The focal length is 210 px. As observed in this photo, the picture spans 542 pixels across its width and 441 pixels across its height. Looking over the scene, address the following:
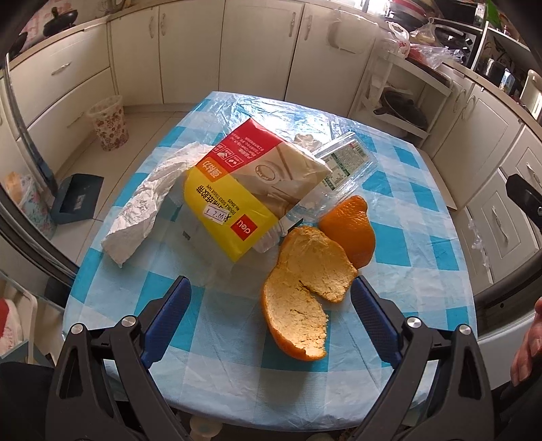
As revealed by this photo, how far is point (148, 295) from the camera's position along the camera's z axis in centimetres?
14.8

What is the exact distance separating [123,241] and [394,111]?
1058 mm

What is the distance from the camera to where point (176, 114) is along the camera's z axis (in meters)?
1.082

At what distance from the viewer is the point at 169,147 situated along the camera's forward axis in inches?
10.19

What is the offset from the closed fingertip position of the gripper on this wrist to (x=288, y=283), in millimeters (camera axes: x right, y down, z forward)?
(16, 18, 40)

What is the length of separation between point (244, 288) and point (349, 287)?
97mm

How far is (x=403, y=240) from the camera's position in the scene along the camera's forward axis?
227mm

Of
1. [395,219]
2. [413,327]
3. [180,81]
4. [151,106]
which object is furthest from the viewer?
[151,106]

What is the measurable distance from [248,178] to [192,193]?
5.0 cm

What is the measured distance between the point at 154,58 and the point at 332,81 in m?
0.987

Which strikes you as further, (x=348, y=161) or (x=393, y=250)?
(x=393, y=250)

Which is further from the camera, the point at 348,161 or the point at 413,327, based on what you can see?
the point at 348,161

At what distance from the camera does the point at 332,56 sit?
2.440 ft

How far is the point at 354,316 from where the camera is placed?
16.5cm

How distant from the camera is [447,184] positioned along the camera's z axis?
0.658 metres

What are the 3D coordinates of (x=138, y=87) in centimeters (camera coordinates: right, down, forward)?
(-81.2, -82.7, 90.5)

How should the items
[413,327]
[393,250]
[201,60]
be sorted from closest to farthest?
[413,327]
[393,250]
[201,60]

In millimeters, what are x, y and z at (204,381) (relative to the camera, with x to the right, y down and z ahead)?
(-48, 120, 116)

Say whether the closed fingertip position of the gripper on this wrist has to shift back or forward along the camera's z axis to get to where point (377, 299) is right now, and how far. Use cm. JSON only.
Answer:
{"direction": "back", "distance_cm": 4.7}

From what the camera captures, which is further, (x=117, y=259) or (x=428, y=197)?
(x=428, y=197)

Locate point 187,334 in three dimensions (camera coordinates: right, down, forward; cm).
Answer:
(-6.4, 8.9, 13.7)

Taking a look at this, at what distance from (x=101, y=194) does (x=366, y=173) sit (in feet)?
3.181

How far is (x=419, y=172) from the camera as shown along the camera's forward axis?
1.083 feet

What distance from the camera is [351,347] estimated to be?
147 millimetres

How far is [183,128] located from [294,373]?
0.347 meters

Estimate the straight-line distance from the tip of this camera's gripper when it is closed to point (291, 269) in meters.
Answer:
0.048

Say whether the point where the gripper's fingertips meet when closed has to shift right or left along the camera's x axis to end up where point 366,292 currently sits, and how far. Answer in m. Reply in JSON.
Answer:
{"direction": "right", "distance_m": 0.048}
